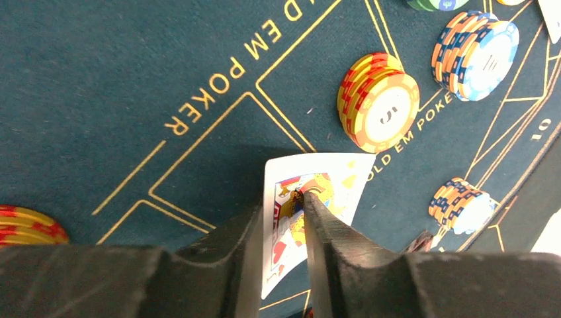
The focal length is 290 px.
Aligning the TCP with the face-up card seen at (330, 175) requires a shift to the right.
